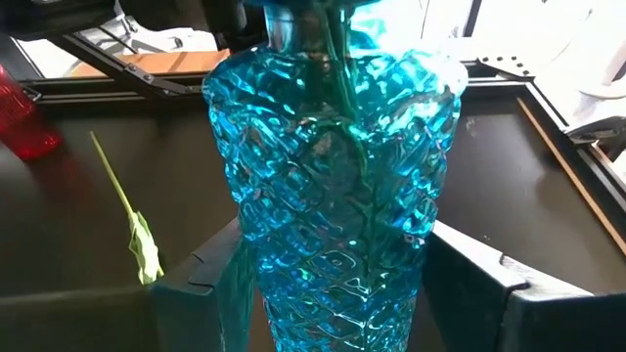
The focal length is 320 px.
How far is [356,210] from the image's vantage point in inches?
2.71

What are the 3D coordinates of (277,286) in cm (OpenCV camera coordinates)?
(-1.2, 3.1, 8.8)

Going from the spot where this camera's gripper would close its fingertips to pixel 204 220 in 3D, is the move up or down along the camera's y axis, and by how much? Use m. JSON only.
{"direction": "down", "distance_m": 0.026}

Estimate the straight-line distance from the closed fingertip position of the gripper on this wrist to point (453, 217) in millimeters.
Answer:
227

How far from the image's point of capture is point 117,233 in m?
0.311

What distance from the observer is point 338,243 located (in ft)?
0.242

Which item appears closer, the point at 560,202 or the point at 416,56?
the point at 416,56

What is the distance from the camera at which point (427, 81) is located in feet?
0.213

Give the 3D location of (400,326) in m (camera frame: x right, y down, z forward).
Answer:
(0.025, 0.046, 0.097)

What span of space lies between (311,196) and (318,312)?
0.128ft

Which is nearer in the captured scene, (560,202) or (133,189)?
(560,202)

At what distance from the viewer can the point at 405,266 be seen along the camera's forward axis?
0.084 m

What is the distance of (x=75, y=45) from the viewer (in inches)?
15.30

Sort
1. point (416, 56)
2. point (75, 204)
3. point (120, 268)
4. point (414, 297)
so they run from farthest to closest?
point (75, 204), point (120, 268), point (414, 297), point (416, 56)

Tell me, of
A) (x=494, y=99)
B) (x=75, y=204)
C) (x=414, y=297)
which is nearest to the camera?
(x=414, y=297)

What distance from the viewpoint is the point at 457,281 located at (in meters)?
0.078

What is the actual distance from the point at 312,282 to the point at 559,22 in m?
3.170

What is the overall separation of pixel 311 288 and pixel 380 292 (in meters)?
0.018

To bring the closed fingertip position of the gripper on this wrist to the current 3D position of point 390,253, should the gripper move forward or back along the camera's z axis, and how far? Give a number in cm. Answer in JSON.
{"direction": "back", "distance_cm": 3.1}

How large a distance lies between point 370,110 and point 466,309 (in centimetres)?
5.3

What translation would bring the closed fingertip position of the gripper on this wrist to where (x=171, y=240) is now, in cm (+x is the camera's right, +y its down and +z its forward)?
(-15.2, 4.3, 19.3)

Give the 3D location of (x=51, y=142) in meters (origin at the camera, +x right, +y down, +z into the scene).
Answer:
(-0.345, -0.043, 0.405)

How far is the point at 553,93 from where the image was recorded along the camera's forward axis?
0.396m

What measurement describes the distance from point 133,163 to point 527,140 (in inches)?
18.47

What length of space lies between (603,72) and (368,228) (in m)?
2.439

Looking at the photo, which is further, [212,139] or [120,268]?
[212,139]

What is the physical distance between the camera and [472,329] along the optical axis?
0.072 m
